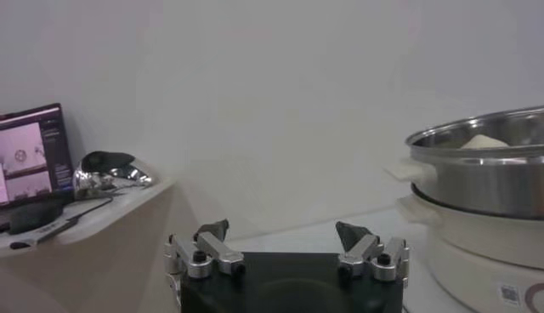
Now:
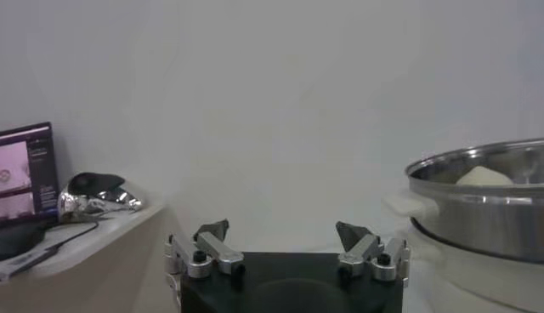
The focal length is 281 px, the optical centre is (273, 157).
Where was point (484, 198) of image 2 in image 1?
[482, 160]
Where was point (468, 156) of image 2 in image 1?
[469, 125]
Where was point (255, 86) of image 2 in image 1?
[259, 62]
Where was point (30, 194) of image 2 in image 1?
[46, 173]
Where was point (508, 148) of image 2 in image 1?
[509, 116]
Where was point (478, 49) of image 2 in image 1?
[486, 19]
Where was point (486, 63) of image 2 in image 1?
[493, 33]
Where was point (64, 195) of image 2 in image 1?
[78, 173]
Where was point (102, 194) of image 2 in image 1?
[114, 171]
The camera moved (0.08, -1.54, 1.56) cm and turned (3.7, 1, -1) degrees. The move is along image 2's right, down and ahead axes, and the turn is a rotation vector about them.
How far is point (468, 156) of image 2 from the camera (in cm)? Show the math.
Match in image 1: (469, 125)
Lens distortion: small
Without the rotation = (469, 125) rotated by (-3.7, -1, 1) degrees = (461, 147)
Shift in y = 147 - 156 = -9 px, too small to triangulate
Estimated depth ≈ 45.6 cm
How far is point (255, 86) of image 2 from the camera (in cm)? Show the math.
Match in image 1: (259, 62)
Lens distortion: small
Without the rotation = (259, 62) rotated by (-3.7, -1, 1) degrees = (256, 81)
Shift in y = 81 - 86 = -5 px, too small to triangulate
Estimated depth ≈ 68.7 cm
